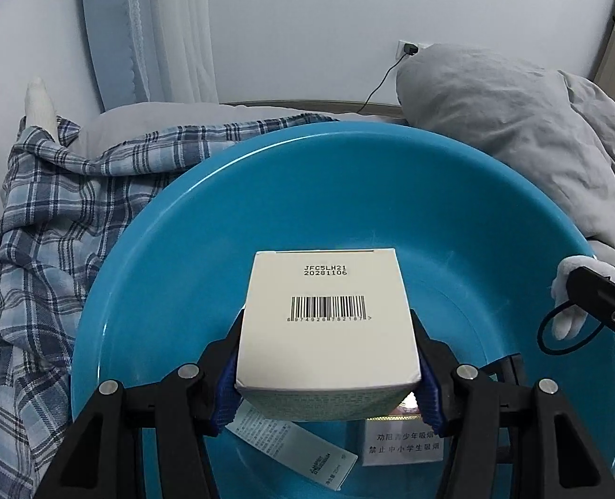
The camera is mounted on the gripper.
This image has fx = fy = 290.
what is distance of the white box at pixel 328,322 to the camera
(in inches)
3.7
Which of these two is further from the camera: the cigarette pack at pixel 400,443, the blue basin at pixel 492,214?
blue basin
What's the z-distance of the point at 561,219 from the camera? (in inches)
6.2
What's the as-the-crow-flies distance from the cigarette pack at pixel 400,443 to the white box at pixel 328,322? (in inches)
4.8
What's the distance from my viewpoint to the point at 534,212? (in inches)
6.8
please estimate depth for the point at 342,402
(in inches)
3.5
Can you see whether the point at 489,105 or the point at 433,472 is farther from the camera?
point at 489,105
How far from the camera would you say the point at 149,37 is? (in inches)
17.2
